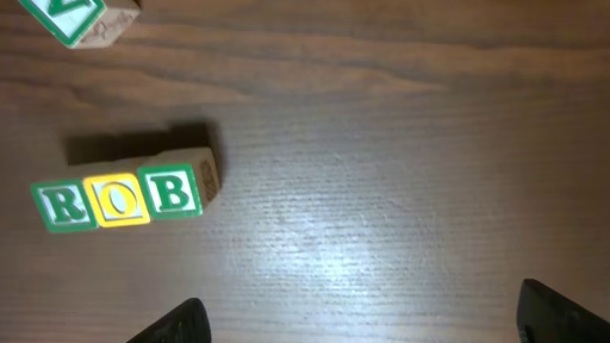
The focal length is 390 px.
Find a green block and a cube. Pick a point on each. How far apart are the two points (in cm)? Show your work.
Green block: pixel (61, 199), depth ≈ 20.7 cm
Cube: pixel (178, 174), depth ≈ 20.0 cm
Offset in the image plane ≈ 6.8 cm
Depth offset = 20.7 − 20.0 = 0.7 cm
Straight-line distance = √(offset in the image plane² + depth offset²) = √(6.8² + 0.7²) = 6.8 cm
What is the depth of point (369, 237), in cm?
24.4
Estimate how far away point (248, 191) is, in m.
0.23
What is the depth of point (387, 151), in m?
0.22
